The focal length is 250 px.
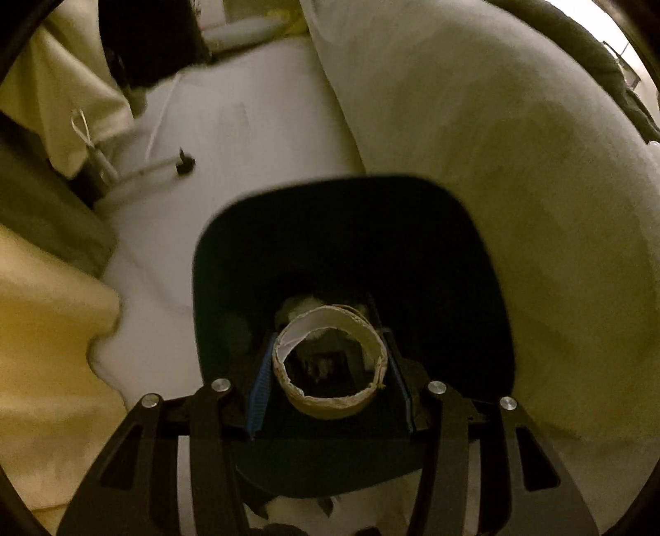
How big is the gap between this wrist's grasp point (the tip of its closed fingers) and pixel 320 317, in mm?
16

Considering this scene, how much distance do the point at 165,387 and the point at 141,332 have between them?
119mm

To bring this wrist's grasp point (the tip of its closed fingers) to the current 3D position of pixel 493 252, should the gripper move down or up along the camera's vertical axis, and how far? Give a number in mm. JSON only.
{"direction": "up", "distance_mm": 50}

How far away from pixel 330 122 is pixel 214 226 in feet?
1.80

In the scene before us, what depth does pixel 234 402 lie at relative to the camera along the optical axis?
69 mm

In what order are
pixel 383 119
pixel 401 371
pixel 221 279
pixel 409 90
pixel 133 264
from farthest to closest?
1. pixel 133 264
2. pixel 383 119
3. pixel 409 90
4. pixel 221 279
5. pixel 401 371

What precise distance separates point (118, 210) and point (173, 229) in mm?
209

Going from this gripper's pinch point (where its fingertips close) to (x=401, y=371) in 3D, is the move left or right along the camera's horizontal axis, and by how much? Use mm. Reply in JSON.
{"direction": "right", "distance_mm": 27}

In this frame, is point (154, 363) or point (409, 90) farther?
point (154, 363)

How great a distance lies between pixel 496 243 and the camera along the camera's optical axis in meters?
0.16

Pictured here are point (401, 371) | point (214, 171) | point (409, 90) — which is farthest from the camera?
point (214, 171)

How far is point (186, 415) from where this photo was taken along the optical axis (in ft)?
0.20

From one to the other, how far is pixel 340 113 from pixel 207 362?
67.2 centimetres

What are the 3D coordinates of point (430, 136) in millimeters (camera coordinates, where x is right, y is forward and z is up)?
(105, 219, 140)

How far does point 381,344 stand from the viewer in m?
0.10

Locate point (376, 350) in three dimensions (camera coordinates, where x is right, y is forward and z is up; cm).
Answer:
(2.1, 10.4, -3.3)

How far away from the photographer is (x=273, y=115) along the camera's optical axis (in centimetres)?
57.6

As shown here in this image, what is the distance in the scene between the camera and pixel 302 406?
8.7 cm

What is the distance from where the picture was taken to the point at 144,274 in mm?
424

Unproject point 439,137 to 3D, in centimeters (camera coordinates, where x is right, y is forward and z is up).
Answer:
(11.0, 20.5, 13.2)

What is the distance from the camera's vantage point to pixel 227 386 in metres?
0.07

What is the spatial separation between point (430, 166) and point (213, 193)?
0.44 meters

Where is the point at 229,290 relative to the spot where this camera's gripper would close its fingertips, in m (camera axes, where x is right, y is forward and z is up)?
(-0.079, 0.062, 0.021)

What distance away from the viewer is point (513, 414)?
0.05 meters

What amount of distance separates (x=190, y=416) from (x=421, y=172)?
28.0 centimetres

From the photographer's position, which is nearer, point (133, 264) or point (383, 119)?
point (383, 119)

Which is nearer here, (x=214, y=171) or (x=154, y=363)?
(x=154, y=363)
